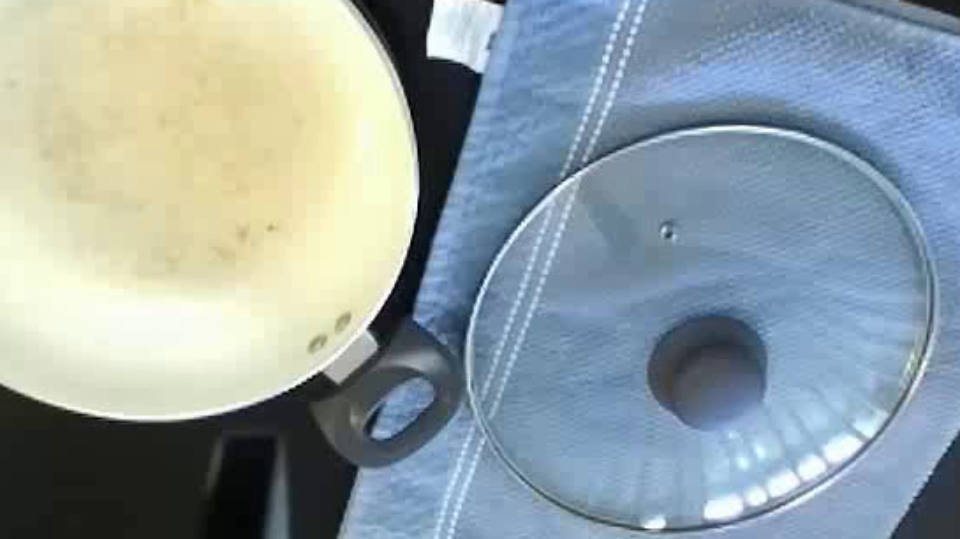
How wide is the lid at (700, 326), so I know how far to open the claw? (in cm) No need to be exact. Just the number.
26
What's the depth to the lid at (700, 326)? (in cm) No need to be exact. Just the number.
69
